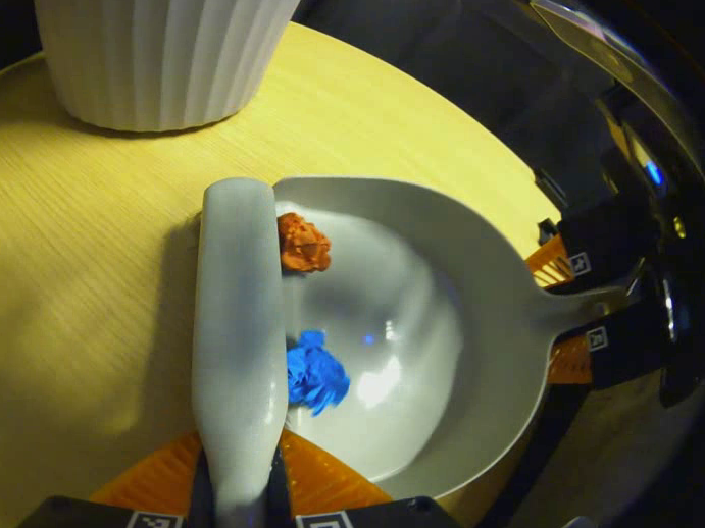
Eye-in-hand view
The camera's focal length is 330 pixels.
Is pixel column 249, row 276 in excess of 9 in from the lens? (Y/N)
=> N
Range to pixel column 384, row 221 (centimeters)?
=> Approx. 21.9 cm
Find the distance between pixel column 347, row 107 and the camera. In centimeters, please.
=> Approx. 30.7 cm
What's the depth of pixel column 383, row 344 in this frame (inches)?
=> Approx. 7.9 in
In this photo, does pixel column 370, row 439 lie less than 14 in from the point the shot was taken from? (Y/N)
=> Y
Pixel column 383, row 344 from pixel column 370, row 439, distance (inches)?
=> Approx. 2.6 in
